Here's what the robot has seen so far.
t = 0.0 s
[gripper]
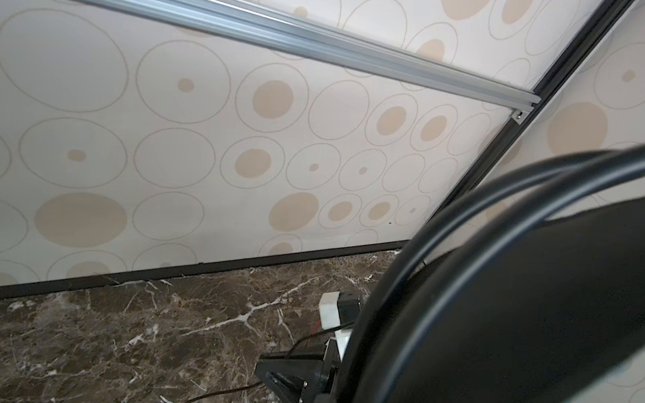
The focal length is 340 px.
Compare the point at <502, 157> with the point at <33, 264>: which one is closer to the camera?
point at <33, 264>

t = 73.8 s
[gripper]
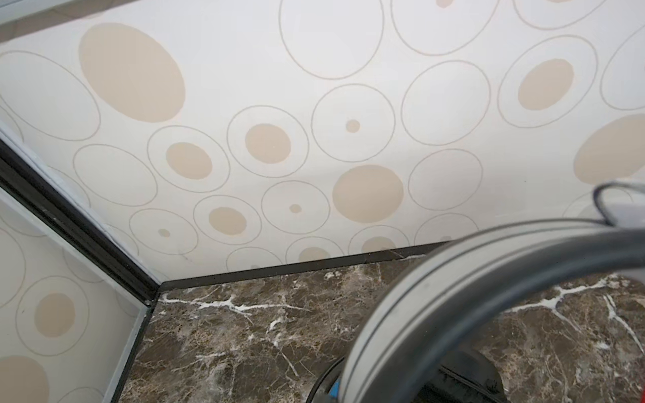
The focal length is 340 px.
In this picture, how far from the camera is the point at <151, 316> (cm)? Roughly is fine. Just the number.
58

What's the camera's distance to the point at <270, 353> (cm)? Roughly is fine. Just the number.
48

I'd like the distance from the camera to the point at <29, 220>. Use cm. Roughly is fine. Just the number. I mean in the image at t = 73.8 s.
50

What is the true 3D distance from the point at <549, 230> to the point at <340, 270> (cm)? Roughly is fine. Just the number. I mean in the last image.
48

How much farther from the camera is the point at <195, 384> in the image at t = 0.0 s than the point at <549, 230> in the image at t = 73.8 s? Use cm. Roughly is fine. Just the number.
43

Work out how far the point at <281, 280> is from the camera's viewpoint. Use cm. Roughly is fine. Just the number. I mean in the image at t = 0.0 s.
68

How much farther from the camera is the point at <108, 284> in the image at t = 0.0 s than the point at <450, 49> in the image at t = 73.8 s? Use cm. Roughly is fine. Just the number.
20

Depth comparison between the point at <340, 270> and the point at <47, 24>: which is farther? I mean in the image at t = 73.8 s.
point at <340, 270>

